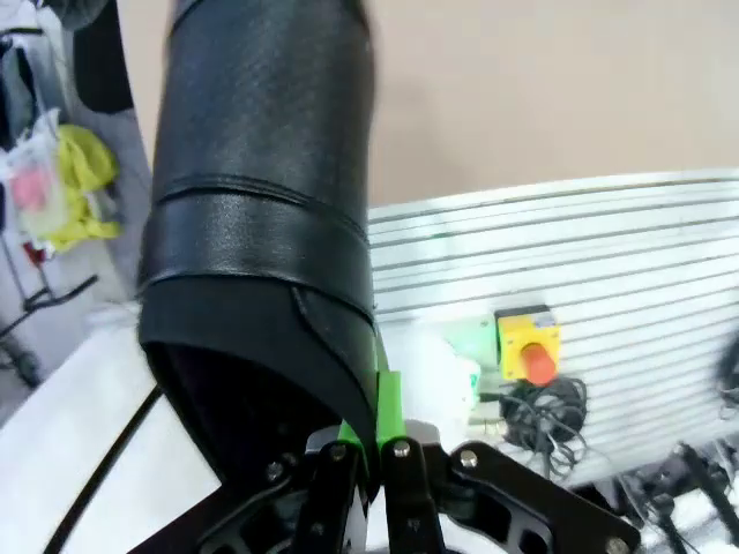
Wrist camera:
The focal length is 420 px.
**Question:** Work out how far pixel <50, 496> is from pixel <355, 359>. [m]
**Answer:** Around 0.958 metres

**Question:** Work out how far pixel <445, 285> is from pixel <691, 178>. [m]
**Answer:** Around 0.380 metres

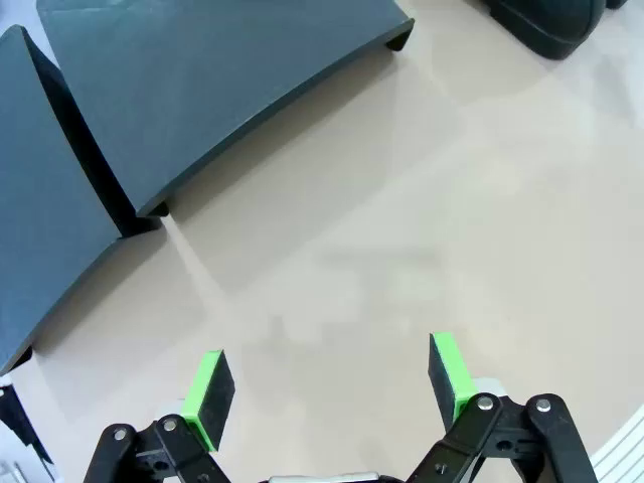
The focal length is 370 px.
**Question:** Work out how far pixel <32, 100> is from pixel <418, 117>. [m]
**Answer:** Around 0.298 metres

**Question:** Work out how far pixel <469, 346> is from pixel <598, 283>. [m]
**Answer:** Around 0.113 metres

